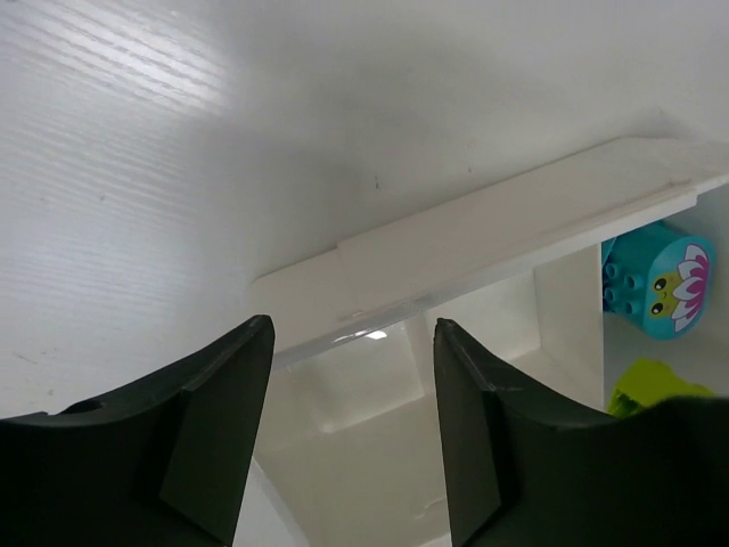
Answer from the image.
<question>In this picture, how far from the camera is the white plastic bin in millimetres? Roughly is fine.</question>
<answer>approx. 287 mm</answer>
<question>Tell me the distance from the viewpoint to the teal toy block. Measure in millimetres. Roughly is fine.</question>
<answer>approx. 235 mm</answer>
